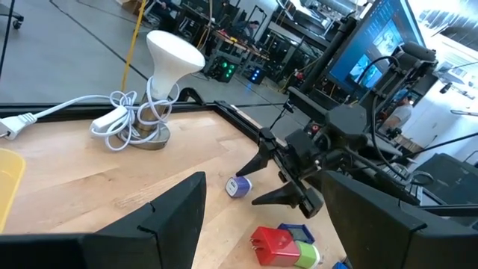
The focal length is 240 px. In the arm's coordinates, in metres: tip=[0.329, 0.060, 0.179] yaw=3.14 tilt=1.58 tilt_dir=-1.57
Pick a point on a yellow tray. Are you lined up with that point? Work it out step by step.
Yellow tray: at (12, 161)
Where the gripper would land, going straight down: below the image
Offset right in the image: about -0.146 m
Offset up in the image: about 0.072 m
Image right, in the arm's axes = (cos(yaw), sin(yaw)) = (cos(3.14), sin(3.14)) = (-1.000, 0.002)
Image up, in the arm's axes = (-sin(yaw), cos(yaw)) = (-0.002, -1.000)
Move = offset right * image right + offset up * image up = -0.146 * (-1.000, 0.002) + 0.072 * (-0.002, -1.000) = (0.146, -0.072) m
Goal = tip + move = (0.329, 0.060) + (0.146, -0.072) = (0.475, -0.012) m
Distance to move = sqrt(0.146^2 + (-0.072)^2) = 0.163 m
Lined up (within 0.02 m)? 0.163 >= 0.02, so no
